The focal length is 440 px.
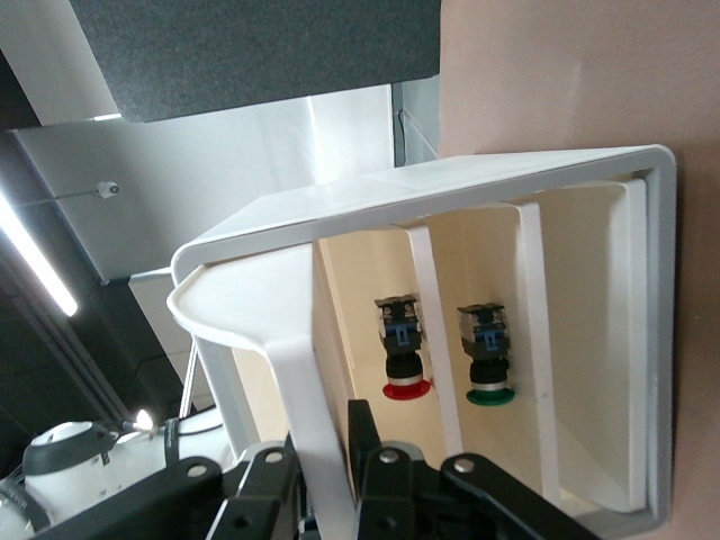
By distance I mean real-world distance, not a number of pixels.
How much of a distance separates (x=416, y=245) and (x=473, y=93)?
14.67 inches

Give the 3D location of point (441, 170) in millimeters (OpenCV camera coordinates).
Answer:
(64, -86, 358)

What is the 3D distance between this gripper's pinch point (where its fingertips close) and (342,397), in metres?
0.026

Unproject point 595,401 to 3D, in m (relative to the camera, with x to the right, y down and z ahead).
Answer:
(0.188, 0.102, 0.350)

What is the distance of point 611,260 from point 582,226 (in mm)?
32

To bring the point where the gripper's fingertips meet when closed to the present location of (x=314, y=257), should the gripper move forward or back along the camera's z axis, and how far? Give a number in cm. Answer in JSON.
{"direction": "forward", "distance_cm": 5.6}

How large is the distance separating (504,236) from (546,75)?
0.180 metres

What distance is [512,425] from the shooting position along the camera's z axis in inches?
14.22

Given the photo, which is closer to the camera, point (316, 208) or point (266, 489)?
point (266, 489)

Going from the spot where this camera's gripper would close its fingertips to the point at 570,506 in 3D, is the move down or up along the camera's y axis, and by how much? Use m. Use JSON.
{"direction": "down", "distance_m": 0.121}

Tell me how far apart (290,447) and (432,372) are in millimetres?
170

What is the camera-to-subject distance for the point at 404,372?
0.339 metres

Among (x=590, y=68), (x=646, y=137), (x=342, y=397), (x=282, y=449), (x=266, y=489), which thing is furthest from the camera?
(x=590, y=68)

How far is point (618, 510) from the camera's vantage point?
33.0 cm

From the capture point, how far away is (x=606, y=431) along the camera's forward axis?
13.50 inches

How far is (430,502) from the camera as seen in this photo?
107 millimetres

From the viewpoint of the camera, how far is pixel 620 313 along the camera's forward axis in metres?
0.296

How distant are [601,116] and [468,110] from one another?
272mm

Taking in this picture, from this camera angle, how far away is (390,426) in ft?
1.315

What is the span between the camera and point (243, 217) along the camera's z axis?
30.6 cm

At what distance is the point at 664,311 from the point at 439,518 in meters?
0.245

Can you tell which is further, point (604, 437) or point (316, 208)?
point (604, 437)

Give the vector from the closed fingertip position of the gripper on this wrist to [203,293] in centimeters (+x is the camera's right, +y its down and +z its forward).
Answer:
(-5.5, -5.5, 1.2)

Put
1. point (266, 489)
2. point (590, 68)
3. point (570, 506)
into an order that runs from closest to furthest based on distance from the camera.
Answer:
point (266, 489), point (590, 68), point (570, 506)

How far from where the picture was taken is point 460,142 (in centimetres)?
61.7

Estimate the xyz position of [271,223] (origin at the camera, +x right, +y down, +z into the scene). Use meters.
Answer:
(-0.052, -0.029, 0.246)

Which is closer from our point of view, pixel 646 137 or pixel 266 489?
pixel 266 489
